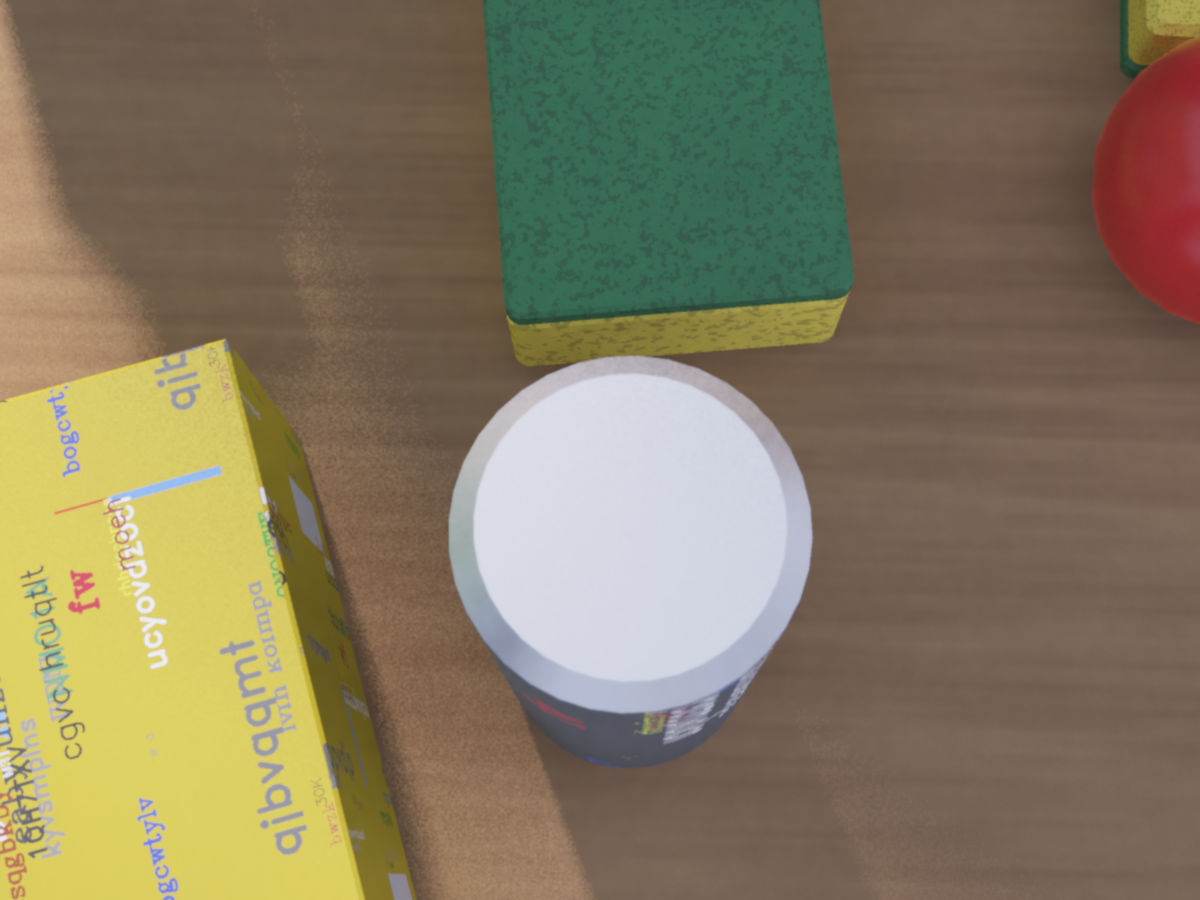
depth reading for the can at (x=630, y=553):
0.245 meters
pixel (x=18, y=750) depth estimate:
0.299 meters
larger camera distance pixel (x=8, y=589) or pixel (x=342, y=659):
pixel (x=342, y=659)
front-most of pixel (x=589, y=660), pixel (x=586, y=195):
pixel (x=589, y=660)
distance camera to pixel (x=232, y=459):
0.311 meters
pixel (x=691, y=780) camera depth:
0.369 meters
